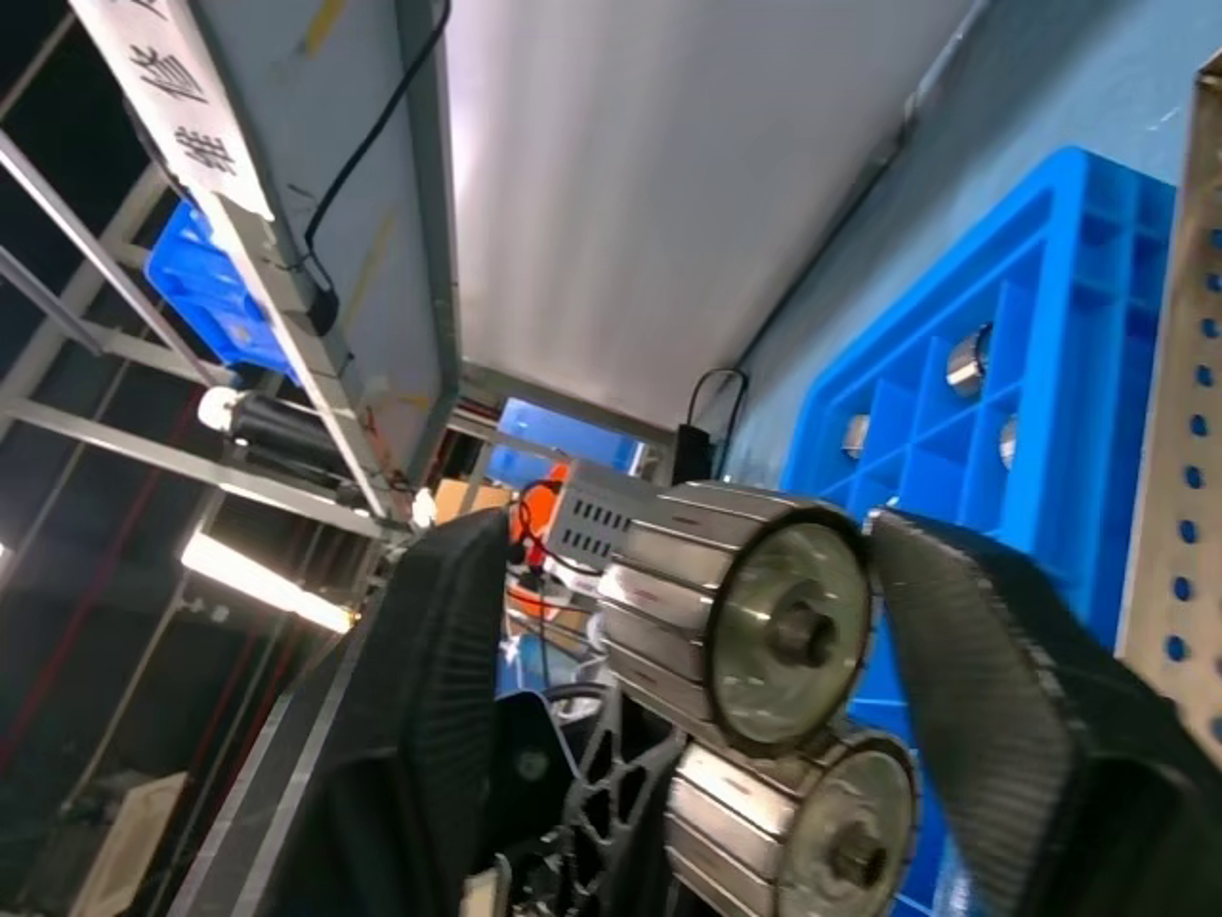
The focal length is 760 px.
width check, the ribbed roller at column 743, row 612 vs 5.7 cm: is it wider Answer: No.
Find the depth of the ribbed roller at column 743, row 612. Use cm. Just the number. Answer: 9.8
